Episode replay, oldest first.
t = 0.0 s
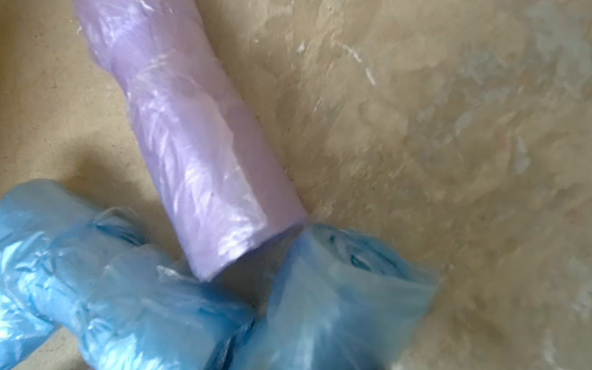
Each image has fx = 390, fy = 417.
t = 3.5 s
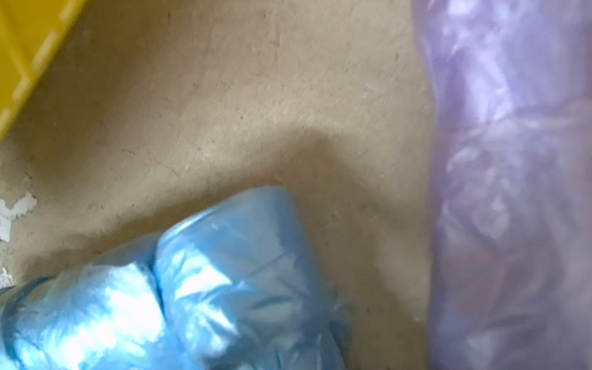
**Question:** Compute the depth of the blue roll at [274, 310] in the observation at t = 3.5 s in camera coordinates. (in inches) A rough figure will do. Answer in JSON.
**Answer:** {"result_in": 4}

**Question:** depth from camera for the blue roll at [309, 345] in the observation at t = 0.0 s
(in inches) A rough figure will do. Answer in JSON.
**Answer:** {"result_in": 4}

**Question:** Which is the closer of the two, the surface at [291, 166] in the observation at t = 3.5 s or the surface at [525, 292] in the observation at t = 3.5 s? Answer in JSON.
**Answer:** {"result": "surface at [525, 292] in the observation at t = 3.5 s"}

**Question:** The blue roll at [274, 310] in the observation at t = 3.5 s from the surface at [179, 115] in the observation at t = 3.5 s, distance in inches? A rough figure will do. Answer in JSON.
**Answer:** {"result_in": 3}

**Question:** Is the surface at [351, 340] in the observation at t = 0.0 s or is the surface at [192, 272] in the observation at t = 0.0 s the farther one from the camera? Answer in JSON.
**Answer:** {"result": "surface at [192, 272] in the observation at t = 0.0 s"}

